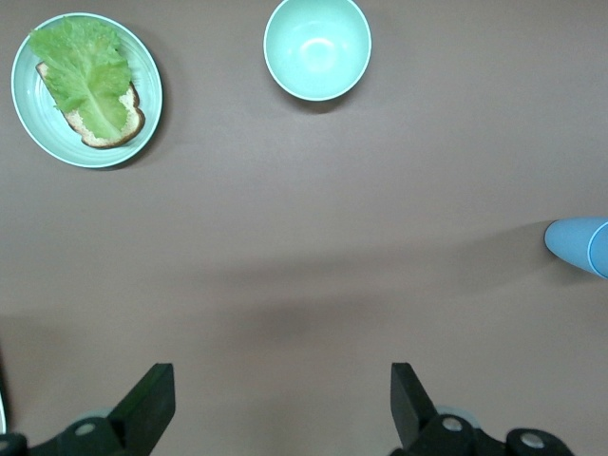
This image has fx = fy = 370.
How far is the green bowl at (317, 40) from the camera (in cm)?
46.8
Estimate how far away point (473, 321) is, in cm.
56.5
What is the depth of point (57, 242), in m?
0.54
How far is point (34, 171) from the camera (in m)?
0.52
